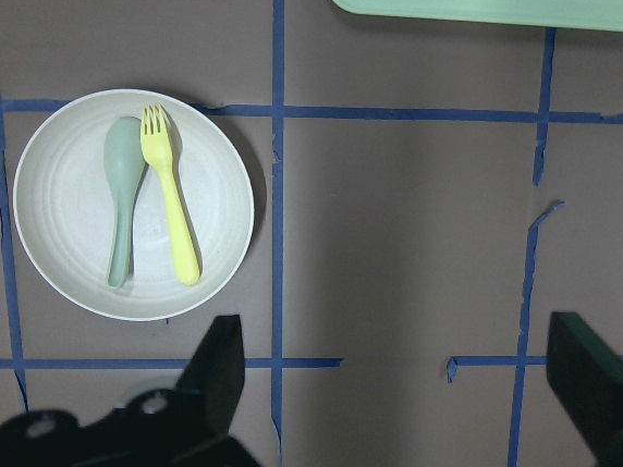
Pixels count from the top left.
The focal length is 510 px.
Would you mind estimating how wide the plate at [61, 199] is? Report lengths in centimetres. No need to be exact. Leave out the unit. 20
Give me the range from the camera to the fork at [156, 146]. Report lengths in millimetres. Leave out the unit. 425
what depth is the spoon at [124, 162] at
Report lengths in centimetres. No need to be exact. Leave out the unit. 43
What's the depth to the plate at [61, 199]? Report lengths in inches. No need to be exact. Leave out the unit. 17
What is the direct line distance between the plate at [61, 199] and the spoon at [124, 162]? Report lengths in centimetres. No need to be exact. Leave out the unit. 7
